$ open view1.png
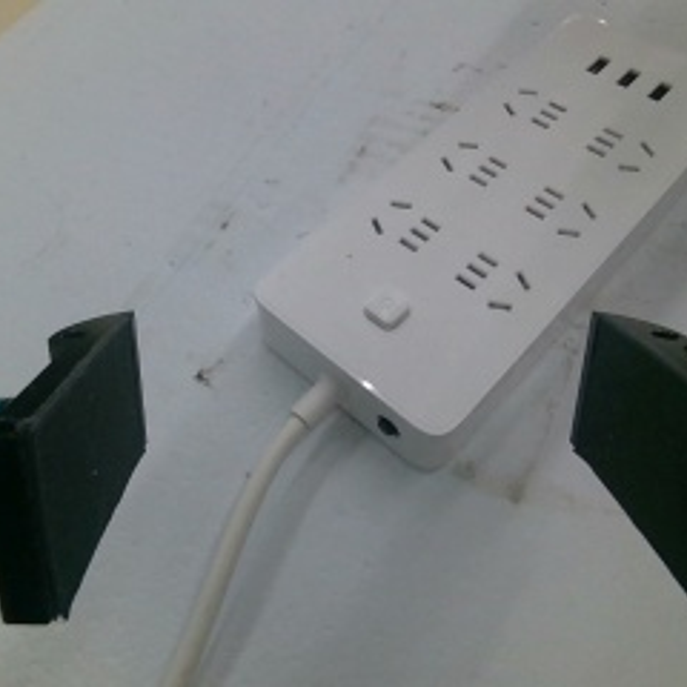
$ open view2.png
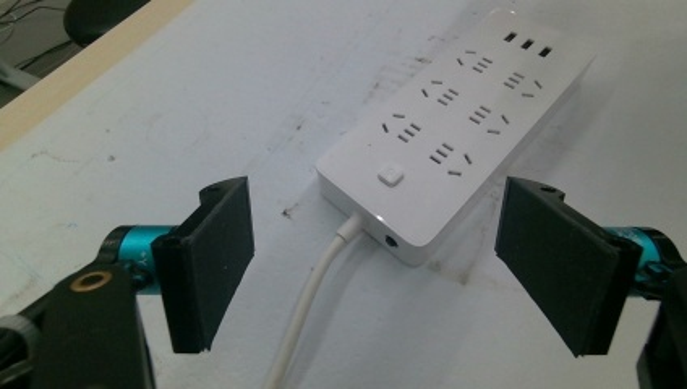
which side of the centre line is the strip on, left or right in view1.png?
right
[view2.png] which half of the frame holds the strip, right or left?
right
